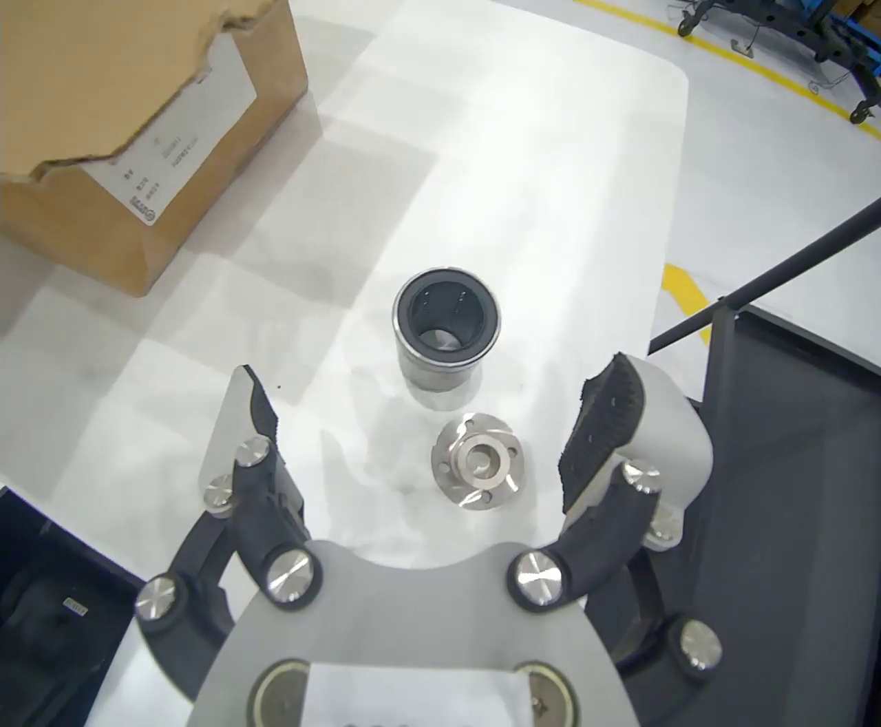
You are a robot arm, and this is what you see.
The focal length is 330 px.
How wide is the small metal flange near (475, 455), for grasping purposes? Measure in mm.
Maybe 55 mm.

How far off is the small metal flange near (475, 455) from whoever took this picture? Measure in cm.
Close to 19.1 cm.

